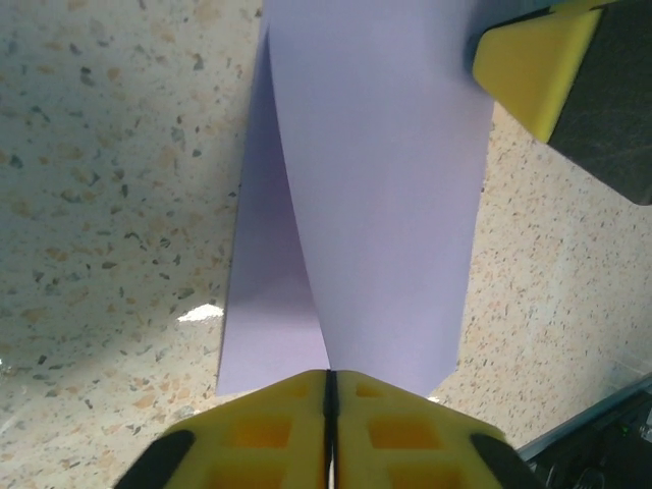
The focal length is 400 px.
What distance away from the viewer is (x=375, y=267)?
0.144 meters

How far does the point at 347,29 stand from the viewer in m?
0.113

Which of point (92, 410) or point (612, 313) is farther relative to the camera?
point (612, 313)

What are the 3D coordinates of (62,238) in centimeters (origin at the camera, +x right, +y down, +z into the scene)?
(-5.9, -0.1, 8.9)

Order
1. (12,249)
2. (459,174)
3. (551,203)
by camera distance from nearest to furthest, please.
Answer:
(12,249) → (459,174) → (551,203)

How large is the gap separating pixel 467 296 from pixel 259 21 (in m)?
0.142

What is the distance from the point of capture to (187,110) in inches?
3.78

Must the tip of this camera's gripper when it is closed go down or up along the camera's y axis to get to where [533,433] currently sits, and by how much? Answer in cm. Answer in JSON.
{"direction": "down", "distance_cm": 9.6}

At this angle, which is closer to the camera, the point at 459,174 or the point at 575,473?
the point at 459,174

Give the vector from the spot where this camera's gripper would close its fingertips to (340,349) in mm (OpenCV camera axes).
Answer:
(4, 5, 53)

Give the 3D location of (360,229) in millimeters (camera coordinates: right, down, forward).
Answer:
(12, -5, 136)

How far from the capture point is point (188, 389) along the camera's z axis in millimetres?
116

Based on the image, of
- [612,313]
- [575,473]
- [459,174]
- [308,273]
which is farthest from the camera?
[575,473]

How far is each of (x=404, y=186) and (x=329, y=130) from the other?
0.125 feet

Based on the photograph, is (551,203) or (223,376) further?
(551,203)

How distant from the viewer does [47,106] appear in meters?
0.081

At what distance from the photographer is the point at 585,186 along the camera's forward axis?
21.6cm

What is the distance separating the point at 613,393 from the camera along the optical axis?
1.134 feet

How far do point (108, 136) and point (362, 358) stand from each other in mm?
114

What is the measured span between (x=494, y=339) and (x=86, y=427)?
0.183m

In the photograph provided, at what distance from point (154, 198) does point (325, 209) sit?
51mm

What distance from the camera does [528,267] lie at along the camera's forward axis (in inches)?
8.08

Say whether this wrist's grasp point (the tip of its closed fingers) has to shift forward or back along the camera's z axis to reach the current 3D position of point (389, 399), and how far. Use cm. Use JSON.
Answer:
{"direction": "back", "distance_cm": 1.9}

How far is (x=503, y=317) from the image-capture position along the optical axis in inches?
8.07

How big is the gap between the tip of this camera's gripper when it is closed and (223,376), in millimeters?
44

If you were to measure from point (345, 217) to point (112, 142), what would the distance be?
7.1 centimetres

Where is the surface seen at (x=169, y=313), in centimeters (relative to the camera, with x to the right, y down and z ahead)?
(-4.2, 1.9, 10.7)
